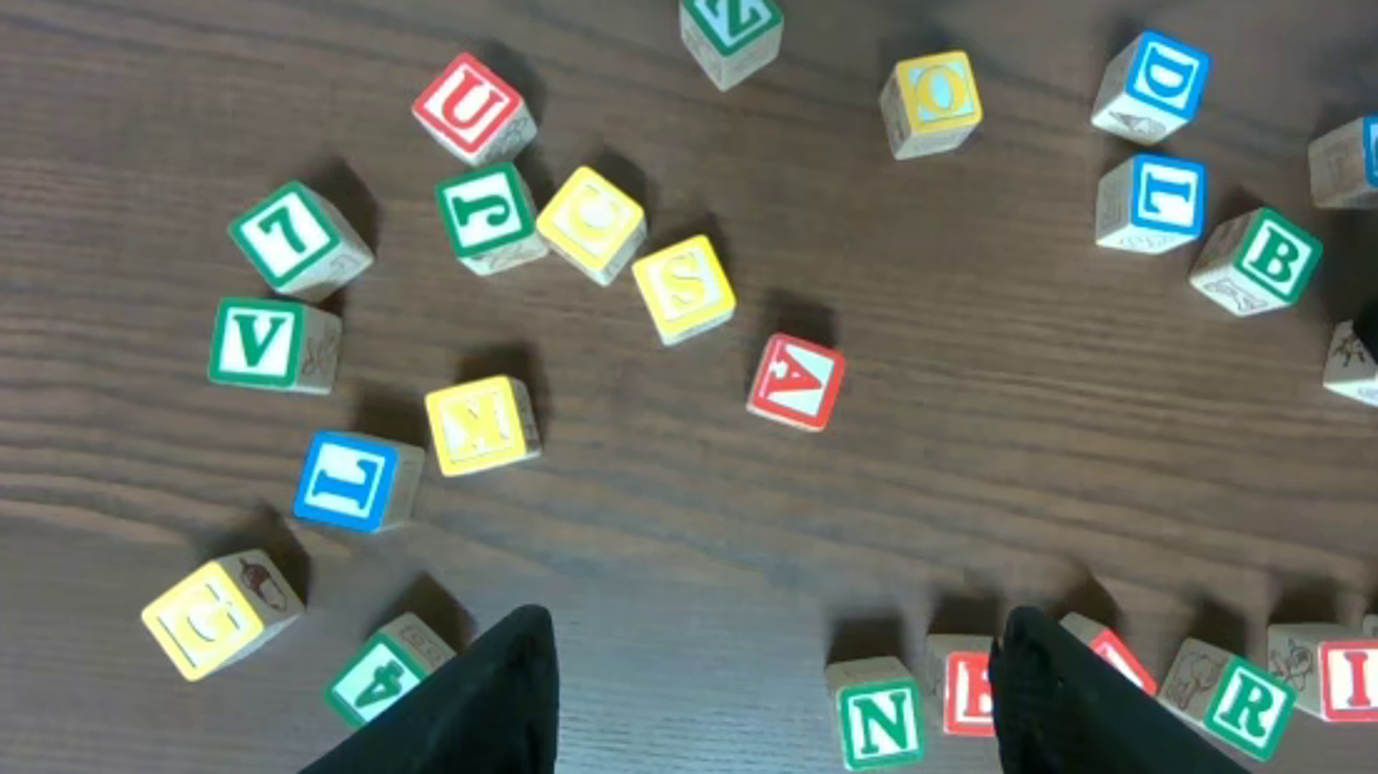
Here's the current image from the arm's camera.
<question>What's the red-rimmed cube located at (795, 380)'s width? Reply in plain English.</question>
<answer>Edge to edge, the red-rimmed cube located at (795, 380) spans 3.1 centimeters.</answer>
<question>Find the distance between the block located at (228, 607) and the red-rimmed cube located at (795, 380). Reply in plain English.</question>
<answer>From the block located at (228, 607) to the red-rimmed cube located at (795, 380) it is 21.0 centimeters.</answer>
